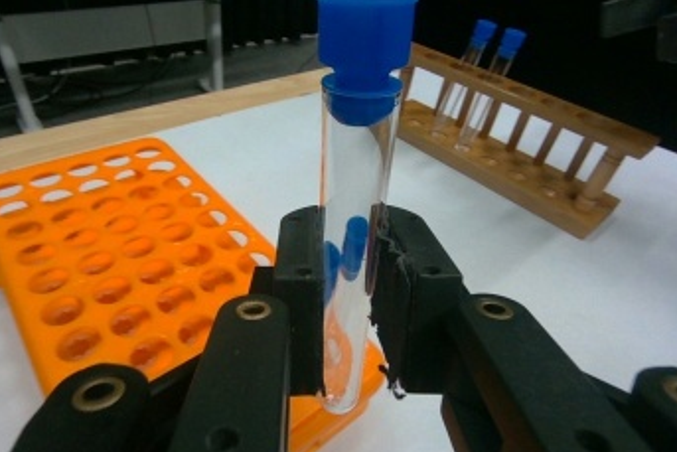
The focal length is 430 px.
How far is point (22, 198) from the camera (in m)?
0.26
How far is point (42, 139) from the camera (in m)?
0.43
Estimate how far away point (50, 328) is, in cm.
18.8
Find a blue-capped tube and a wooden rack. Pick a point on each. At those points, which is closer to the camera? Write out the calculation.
Blue-capped tube: pixel (364, 18), depth ≈ 5.5 cm
Wooden rack: pixel (571, 202), depth ≈ 36.9 cm
Comparison: 5.5 < 36.9
Closer to the camera: blue-capped tube
